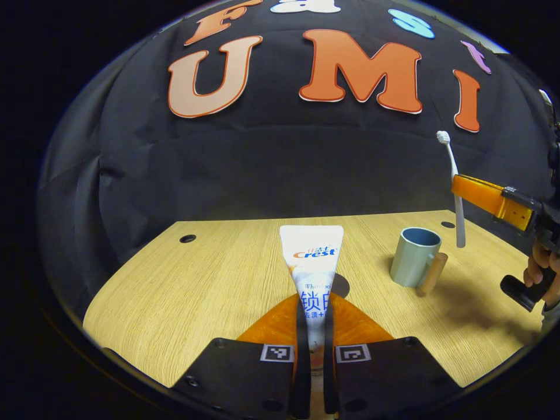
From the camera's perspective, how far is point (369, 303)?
25.2cm

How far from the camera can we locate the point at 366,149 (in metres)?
0.484

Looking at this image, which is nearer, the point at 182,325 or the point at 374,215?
the point at 182,325

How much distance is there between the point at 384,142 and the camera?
46.4cm

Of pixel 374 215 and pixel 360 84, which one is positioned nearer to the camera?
pixel 360 84

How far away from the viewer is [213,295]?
0.305 meters

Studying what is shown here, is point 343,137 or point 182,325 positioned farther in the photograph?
point 343,137

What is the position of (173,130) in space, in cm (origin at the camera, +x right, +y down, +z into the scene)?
(-34.9, -28.0, 46.9)

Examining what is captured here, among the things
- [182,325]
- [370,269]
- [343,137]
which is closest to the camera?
[182,325]

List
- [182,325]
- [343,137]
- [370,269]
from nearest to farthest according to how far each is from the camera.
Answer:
[182,325]
[370,269]
[343,137]

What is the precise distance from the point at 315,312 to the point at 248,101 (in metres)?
0.536

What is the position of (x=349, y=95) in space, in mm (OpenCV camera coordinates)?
(173, -365, 398)

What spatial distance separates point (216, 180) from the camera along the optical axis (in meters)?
0.555

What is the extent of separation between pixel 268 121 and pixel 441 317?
2.073 ft

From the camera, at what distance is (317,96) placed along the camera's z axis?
40.9 cm

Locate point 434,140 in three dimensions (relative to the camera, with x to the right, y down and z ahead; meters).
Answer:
(0.509, -0.281, 0.432)

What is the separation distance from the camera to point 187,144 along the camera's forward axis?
0.494m

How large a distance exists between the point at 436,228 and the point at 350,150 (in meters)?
0.405

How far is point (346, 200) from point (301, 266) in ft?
1.681

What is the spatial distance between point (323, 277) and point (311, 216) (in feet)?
1.675

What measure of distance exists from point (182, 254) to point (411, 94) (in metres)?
0.850

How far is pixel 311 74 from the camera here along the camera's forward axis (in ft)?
1.225

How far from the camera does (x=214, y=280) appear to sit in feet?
1.138
